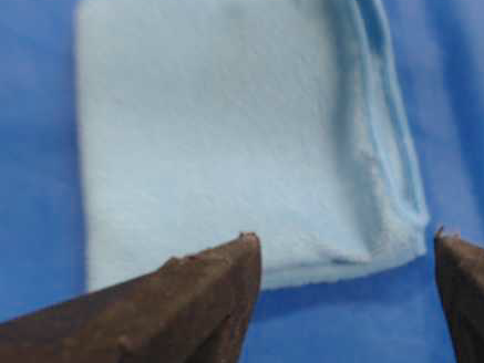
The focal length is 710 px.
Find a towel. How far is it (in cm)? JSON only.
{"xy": [242, 106], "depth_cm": 31.0}
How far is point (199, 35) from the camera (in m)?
0.325
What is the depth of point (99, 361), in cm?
9.1
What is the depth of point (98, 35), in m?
0.329
